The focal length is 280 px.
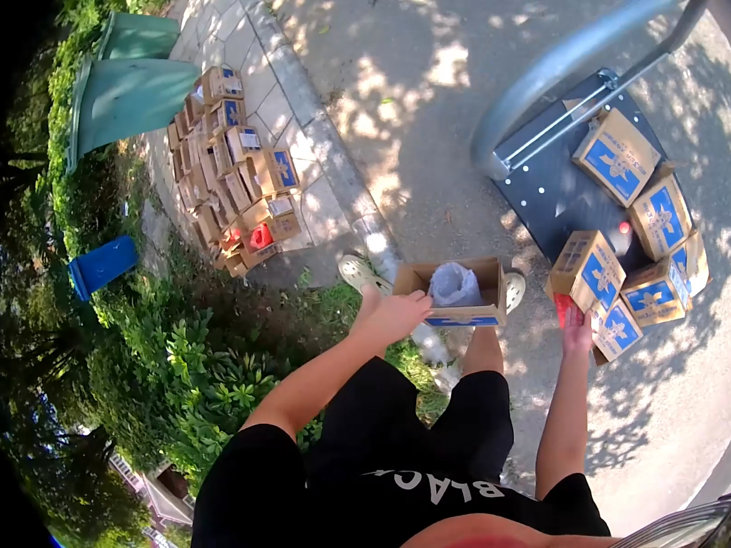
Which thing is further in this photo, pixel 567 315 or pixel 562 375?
pixel 567 315

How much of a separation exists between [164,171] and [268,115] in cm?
132.4

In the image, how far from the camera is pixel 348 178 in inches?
44.10

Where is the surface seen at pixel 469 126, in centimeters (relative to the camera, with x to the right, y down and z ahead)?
(36.3, -53.3, 86.3)

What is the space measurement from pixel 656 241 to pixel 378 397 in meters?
0.877

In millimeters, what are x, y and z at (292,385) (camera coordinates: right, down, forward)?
(-125, 185, 437)

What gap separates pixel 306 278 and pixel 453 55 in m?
1.201

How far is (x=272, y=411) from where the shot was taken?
1.266ft

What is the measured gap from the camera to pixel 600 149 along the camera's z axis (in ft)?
1.559

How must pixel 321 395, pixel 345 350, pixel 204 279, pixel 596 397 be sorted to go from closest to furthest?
pixel 321 395 → pixel 345 350 → pixel 596 397 → pixel 204 279

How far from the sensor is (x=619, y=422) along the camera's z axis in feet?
2.968

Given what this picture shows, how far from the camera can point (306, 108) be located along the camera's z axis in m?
1.070

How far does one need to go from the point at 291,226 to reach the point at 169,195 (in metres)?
1.470

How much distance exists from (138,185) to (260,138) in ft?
6.320

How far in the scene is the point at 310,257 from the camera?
4.452 ft

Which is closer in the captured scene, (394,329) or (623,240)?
(394,329)

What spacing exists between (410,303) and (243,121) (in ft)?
4.359

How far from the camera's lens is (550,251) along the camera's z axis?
732mm

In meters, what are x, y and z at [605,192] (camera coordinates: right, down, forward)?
(0.684, -0.235, 0.566)

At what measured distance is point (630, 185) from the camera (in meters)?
0.456

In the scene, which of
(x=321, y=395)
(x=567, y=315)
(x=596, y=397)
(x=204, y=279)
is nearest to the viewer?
(x=321, y=395)

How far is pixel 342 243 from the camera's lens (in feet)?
4.085

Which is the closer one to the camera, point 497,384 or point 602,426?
point 497,384
